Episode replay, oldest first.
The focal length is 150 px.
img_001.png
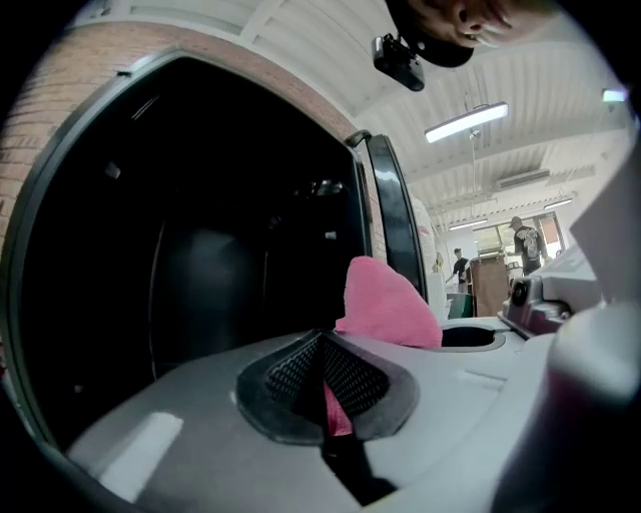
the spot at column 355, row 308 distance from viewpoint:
10.3cm
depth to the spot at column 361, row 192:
23.7cm
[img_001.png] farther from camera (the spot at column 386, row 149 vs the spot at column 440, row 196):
The spot at column 440, row 196
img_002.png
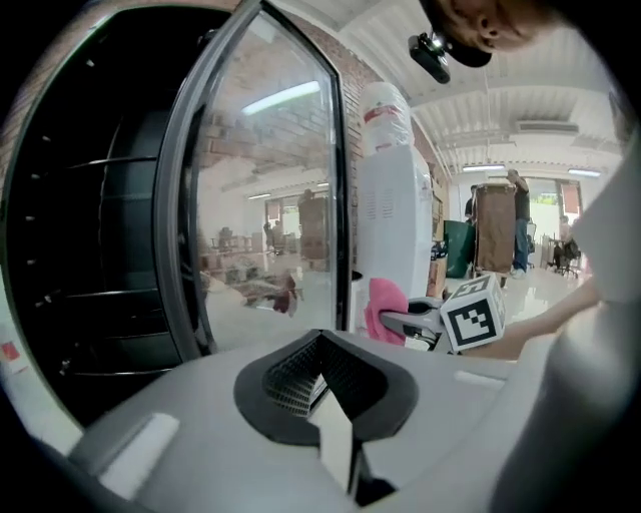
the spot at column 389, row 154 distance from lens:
53.7cm
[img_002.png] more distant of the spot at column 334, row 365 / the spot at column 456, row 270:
The spot at column 456, row 270
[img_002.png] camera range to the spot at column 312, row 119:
29.9cm
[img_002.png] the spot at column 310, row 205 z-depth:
33.0cm
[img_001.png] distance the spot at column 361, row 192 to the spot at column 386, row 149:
10.0cm
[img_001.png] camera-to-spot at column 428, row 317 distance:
8.6cm
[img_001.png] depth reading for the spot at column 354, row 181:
24.3cm
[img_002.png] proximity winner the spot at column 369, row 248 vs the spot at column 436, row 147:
The spot at column 369, row 248
